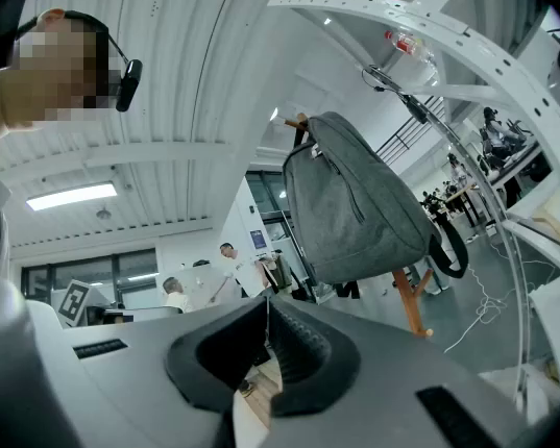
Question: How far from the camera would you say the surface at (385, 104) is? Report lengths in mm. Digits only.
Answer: 4083

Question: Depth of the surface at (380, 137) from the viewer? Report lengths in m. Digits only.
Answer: 4.746

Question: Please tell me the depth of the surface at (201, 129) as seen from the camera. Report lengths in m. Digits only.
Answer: 1.505

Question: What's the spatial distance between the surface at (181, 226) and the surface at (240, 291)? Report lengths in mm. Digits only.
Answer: 1799

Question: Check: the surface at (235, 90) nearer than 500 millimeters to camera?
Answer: No.

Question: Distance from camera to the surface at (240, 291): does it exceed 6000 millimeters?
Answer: No.

